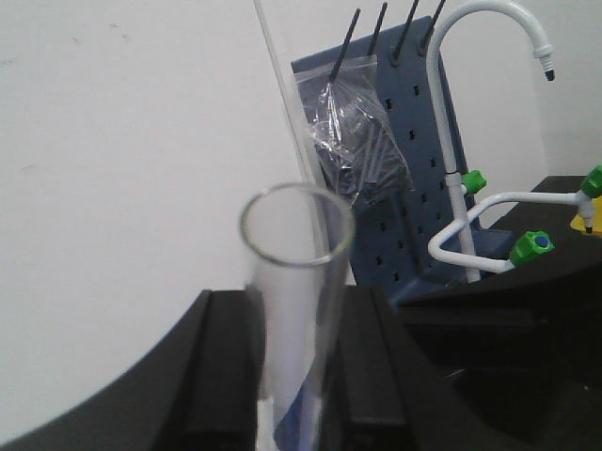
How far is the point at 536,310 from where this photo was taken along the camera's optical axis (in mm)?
164

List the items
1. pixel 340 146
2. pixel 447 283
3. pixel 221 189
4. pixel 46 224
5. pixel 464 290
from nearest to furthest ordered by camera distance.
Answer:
pixel 464 290 < pixel 46 224 < pixel 221 189 < pixel 340 146 < pixel 447 283

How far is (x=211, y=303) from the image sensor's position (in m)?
0.105

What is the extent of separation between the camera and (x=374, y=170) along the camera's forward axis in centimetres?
81.6

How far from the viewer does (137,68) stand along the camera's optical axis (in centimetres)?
64.5

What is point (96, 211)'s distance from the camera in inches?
24.36

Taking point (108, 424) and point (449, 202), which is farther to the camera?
point (449, 202)

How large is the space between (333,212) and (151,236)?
1.995 feet

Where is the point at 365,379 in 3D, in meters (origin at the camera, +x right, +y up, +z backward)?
(0.013, -0.029, -0.079)

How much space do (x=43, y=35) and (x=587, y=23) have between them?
125.4 cm

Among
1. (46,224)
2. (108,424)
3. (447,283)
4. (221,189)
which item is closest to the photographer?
(108,424)

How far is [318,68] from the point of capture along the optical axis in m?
0.810

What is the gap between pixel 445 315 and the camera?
0.171 m

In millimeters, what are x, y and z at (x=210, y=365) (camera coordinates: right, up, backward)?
(-14, -29, -86)

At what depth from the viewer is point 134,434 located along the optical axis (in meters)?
0.063

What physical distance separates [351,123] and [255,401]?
2.523ft

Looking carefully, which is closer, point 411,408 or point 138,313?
point 411,408

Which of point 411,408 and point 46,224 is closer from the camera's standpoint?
point 411,408

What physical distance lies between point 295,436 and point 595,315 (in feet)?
0.390

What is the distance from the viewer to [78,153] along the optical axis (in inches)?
23.69

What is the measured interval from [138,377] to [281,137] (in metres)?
0.743

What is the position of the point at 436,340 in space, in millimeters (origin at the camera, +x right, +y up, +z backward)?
(54, -49, -171)

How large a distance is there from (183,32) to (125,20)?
0.085m
